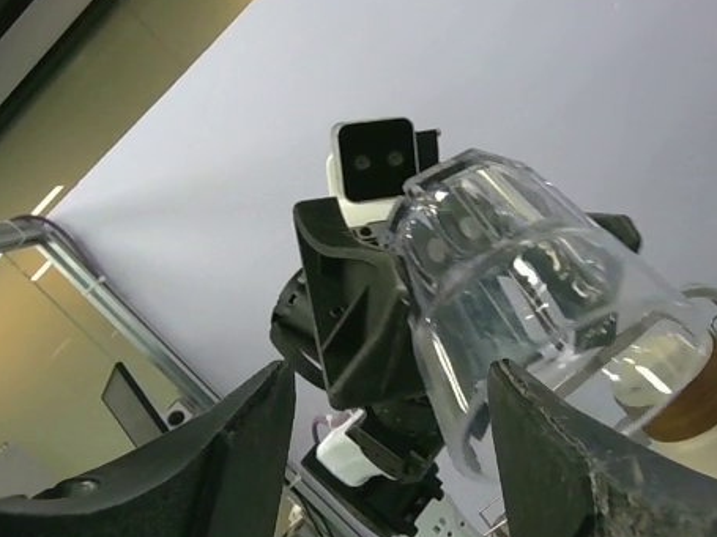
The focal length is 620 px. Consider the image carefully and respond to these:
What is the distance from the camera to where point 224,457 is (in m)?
0.088

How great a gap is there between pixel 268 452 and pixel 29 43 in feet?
8.849

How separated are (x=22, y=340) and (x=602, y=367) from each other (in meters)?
2.911

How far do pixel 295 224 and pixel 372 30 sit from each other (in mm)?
638

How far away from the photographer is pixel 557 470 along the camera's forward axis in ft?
0.273

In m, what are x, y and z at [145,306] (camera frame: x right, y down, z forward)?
(-0.325, 0.059, 0.963)

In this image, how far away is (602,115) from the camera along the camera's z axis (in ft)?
2.711

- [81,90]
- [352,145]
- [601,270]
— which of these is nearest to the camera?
[601,270]

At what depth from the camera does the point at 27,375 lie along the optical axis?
2689mm

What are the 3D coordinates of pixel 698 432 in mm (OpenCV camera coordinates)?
(195, 94, 338)

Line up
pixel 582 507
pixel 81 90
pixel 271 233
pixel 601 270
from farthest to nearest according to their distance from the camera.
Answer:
pixel 81 90 > pixel 271 233 > pixel 601 270 > pixel 582 507

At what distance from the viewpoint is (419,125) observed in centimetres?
86.1

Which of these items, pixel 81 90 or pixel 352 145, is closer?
pixel 352 145

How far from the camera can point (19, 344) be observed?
2.668 meters

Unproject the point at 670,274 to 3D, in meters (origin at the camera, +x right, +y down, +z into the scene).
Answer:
(0.447, 0.009, 0.856)

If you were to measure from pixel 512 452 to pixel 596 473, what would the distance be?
0.129ft

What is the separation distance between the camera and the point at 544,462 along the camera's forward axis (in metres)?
0.090

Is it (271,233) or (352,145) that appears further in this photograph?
(271,233)

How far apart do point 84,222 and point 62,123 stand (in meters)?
1.817

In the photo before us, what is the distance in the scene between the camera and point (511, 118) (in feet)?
2.764

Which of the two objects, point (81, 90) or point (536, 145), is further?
point (81, 90)

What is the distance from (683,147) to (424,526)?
0.608 metres

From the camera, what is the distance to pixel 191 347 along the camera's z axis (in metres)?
0.967
